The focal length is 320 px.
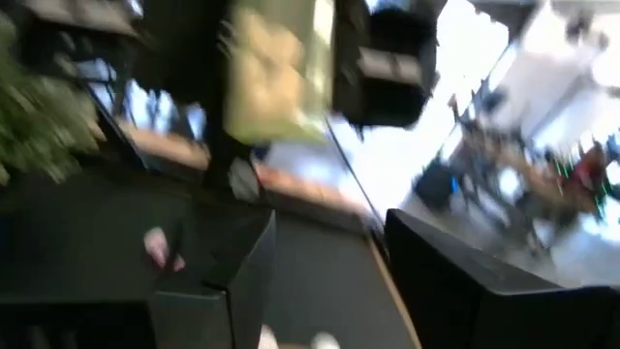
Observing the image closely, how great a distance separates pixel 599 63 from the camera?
3014 mm

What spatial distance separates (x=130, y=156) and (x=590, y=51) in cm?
412.6

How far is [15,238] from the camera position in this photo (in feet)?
1.187

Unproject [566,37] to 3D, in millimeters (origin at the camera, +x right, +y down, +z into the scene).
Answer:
(2562, -1337, 3102)

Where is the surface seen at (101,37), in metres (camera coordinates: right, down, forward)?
(-0.082, -0.053, 0.124)

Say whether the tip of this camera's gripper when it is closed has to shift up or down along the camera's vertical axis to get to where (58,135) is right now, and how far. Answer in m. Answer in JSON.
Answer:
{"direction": "up", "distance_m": 0.057}

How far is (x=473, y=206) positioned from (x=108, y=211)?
324.4 centimetres

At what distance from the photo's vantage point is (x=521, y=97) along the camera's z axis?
3312 millimetres

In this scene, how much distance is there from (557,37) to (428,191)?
6.637 ft

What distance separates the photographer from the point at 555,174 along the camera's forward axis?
289.4 centimetres

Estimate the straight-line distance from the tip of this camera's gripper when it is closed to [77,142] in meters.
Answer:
0.362

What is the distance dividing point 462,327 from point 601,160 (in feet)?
12.260

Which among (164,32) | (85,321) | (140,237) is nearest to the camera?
(85,321)

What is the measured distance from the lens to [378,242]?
688 millimetres

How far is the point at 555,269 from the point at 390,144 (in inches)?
75.97

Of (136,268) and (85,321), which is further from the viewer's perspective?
(136,268)

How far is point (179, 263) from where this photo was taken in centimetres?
42.8

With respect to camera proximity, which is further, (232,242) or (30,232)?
(30,232)

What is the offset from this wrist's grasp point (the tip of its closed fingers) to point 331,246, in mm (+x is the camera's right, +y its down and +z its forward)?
(34, 125, 500)

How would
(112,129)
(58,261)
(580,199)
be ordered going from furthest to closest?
(580,199) → (112,129) → (58,261)

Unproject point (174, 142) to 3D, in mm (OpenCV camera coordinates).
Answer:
(-282, -64, 666)

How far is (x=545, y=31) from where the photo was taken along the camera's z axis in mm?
3163

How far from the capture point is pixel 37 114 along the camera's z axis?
0.315 meters

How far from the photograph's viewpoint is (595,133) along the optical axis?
300.3 centimetres

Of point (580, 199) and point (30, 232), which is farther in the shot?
point (580, 199)

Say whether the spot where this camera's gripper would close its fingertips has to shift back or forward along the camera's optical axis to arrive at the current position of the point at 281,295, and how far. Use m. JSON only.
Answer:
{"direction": "forward", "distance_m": 0.347}

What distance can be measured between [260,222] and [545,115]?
4040 millimetres
